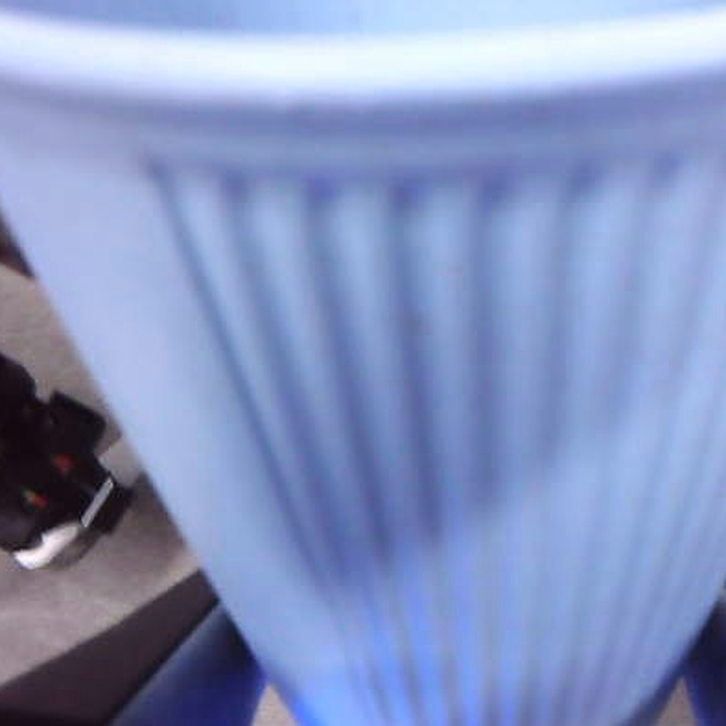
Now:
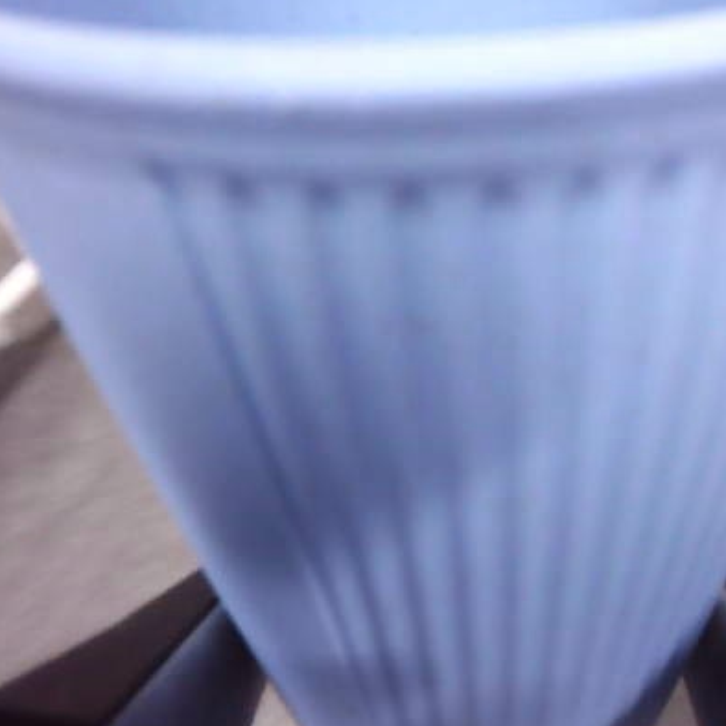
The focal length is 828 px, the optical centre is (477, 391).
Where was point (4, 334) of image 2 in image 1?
hidden
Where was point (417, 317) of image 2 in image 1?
moved
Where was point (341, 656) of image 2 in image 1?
moved
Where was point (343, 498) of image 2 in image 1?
moved
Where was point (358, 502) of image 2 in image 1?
moved
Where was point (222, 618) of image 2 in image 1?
on the gripper
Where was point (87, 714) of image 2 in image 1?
on the gripper
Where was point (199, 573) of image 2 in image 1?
on the gripper
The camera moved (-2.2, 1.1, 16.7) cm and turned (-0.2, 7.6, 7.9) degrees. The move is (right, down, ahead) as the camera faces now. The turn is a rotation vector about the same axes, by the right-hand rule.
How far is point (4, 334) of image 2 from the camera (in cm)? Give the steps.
In image 1: hidden, so can't triangulate
Depth by eye: about 28.5 cm
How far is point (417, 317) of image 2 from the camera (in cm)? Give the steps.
In image 1: it moved, so can't triangulate
Depth by eye: about 5.2 cm
